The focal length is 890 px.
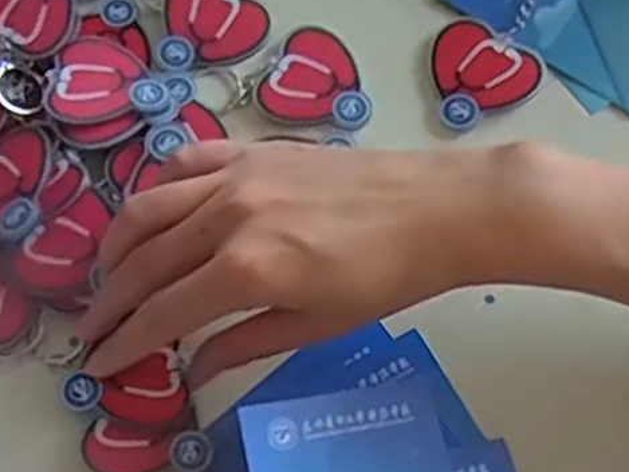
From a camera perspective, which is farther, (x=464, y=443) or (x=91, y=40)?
(x=91, y=40)

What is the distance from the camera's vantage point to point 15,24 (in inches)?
16.17

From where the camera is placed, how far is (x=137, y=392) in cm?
35.1

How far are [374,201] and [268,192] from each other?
37mm

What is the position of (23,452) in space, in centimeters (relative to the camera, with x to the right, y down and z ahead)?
(-11.9, 8.8, 35.4)

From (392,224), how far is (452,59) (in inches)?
5.80

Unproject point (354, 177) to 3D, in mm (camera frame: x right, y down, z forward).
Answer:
(14, -20, 318)

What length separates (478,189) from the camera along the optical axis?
0.309 metres

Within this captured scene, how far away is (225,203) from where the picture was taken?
0.311 meters

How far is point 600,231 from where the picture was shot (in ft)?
1.007

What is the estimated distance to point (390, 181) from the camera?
31.5cm

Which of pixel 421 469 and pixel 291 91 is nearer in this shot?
pixel 421 469

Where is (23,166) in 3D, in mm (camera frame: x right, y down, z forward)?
(-123, -29, 375)

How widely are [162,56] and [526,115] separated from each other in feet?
0.555

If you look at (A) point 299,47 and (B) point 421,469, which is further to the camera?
(A) point 299,47

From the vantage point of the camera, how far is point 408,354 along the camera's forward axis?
36.5cm

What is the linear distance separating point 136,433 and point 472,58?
229 millimetres

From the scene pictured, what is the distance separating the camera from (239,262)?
304mm

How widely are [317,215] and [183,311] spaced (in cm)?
5.9

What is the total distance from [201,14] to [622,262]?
0.750 ft

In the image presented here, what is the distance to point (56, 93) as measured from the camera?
0.394m
